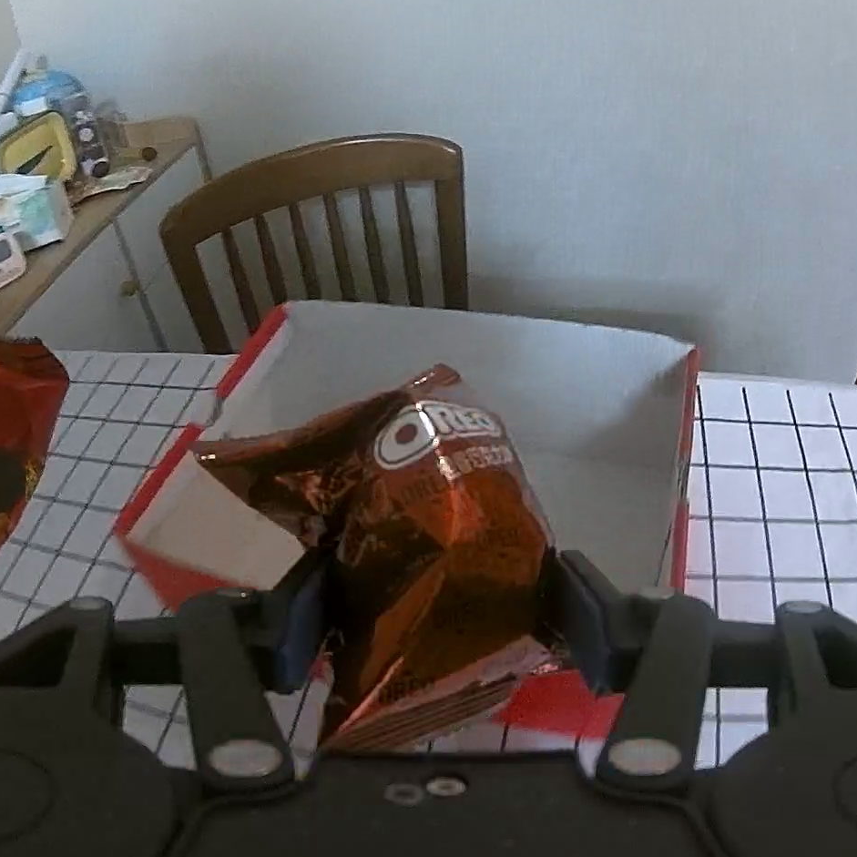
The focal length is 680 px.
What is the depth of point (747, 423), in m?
0.478
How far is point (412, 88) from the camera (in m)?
1.010
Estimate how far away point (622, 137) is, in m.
1.018
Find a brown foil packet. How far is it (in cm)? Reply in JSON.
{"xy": [409, 482], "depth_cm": 12.2}
